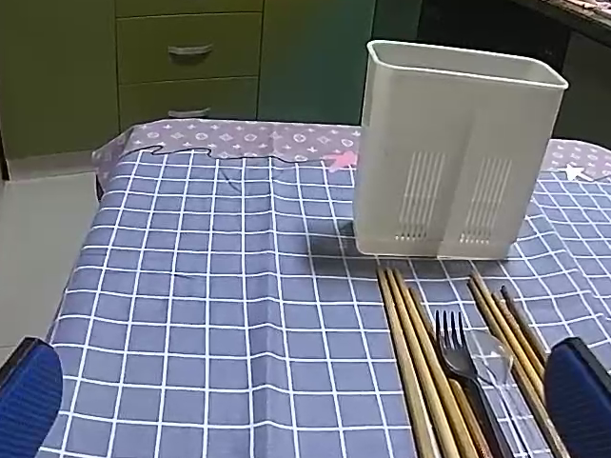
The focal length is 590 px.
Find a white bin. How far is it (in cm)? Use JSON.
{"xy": [451, 124], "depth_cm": 40.4}
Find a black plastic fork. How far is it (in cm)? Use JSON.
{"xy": [451, 343], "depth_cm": 38.1}
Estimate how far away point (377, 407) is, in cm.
33.4
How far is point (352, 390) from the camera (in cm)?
34.5
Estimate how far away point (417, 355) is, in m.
0.370
